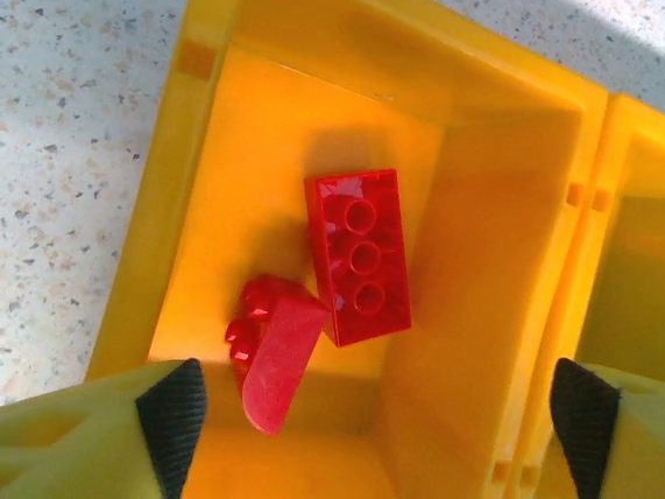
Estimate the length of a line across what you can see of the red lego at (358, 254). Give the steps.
True size ≈ 6.3 cm
Endpoints: (349, 175), (369, 338)
Size in pixels = sqrt((369 - 349)^2 + (338 - 175)^2) = 164 px
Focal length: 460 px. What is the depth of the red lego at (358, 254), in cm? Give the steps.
Depth = focal length * true size / size in pixels = 460 * 6.3 / 164 = 17.7 cm
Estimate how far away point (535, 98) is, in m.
0.134
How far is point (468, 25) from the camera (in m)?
0.117
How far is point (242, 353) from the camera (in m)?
0.158
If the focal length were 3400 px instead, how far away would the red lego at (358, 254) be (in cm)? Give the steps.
Depth = focal length * true size / size in pixels = 3400 * 6.3 / 164 = 130.6 cm
